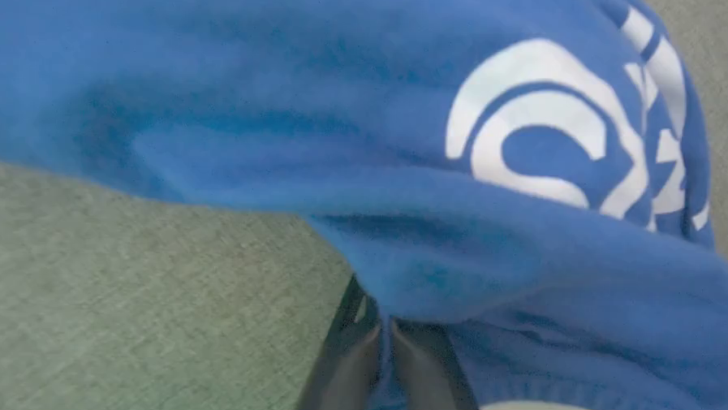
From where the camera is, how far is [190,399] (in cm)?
10.1

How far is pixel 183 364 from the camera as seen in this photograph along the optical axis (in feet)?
0.338

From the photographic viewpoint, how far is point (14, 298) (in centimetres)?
10.3

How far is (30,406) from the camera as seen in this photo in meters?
0.095

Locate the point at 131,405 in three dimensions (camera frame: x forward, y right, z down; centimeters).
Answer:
(9.9, -5.5, 4.8)

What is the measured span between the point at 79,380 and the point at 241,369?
0.037m

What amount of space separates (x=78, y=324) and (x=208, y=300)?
0.099 feet

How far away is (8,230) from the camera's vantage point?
108 mm

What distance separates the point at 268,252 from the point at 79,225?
4.9 cm

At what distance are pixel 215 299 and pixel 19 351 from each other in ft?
0.147

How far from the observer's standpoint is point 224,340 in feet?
0.348

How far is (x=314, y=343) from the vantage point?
0.109 metres

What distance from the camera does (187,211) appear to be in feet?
0.379

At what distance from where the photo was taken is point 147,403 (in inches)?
3.90

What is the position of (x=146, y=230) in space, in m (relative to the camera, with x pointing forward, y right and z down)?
(0.112, -0.058, 0.007)

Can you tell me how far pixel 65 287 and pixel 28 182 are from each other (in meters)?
0.032

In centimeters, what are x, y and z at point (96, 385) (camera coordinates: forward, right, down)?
(9.9, -6.3, 4.3)
